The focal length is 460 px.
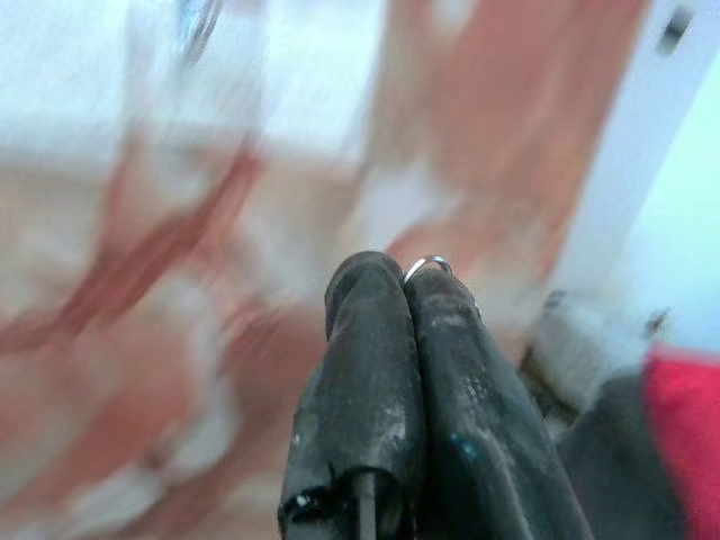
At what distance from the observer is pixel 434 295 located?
0.07m

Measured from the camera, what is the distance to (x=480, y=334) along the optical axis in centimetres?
7.1

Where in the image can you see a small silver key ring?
(426,260)

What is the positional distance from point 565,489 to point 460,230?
16.8cm

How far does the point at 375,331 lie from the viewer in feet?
0.21

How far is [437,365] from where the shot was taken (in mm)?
60

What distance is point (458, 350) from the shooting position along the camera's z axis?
0.210 feet

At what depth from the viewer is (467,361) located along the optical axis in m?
0.06

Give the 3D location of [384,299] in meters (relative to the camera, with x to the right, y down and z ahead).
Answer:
(0.005, 0.007, 0.072)

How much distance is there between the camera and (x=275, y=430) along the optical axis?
166mm

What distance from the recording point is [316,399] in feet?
0.19

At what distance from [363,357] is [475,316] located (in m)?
0.03

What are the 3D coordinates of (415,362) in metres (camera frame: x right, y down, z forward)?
(0.009, 0.014, 0.061)
